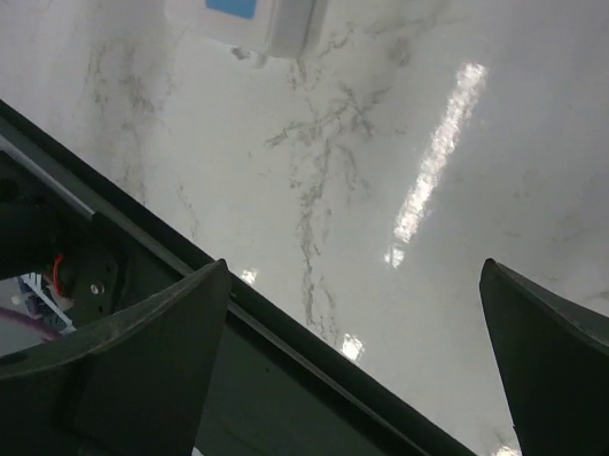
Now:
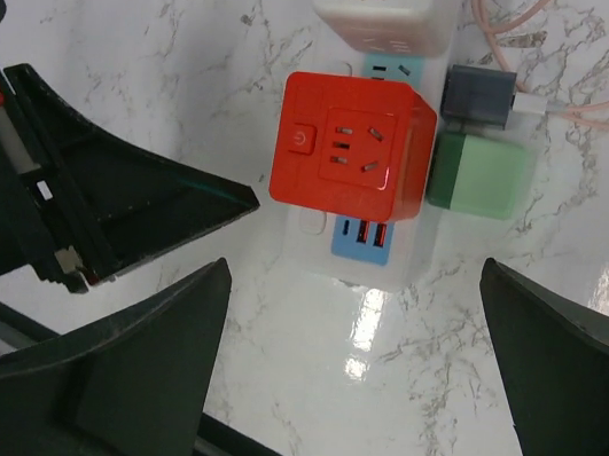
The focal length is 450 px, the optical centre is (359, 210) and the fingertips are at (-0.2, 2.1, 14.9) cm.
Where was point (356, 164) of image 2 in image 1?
out of view
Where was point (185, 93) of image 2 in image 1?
out of view
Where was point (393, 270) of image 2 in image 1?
[259, 25]
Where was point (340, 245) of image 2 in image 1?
out of view
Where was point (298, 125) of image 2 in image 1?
out of view
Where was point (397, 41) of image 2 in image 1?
out of view
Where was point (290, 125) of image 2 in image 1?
out of view
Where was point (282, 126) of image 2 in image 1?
out of view
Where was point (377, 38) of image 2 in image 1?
out of view
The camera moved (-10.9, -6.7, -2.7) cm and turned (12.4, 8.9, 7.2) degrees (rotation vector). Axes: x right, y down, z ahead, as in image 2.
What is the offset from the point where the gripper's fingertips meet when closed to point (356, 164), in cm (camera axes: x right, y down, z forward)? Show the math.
Same point in image 1: out of view, so can't triangulate
Depth ~ 18.9 cm
Right of the camera = (x - centre x) * depth / focal length = (356 - 359) * 18.9 / 450 = -0.1 cm
Down from the camera = (y - centre y) * depth / focal length = (164 - 210) * 18.9 / 450 = -1.9 cm
From the fingertips = (right, down, depth) - fingertips = (-0.1, -1.9, 18.9) - (-0.2, 2.1, 14.9) = (0.1, -4.0, 4.0) cm
Between the fingers? no
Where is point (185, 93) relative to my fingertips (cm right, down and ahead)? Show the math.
Same point in image 1: out of view, so can't triangulate
Depth ~ 32.5 cm
Right of the camera ~ -12.7 cm
Down from the camera ~ -8.6 cm
From the fingertips = (right, down, depth) - fingertips = (-12.7, -8.6, 32.5) - (-0.2, 2.1, 14.9) = (-12.5, -10.7, 17.6) cm
Between the fingers? no
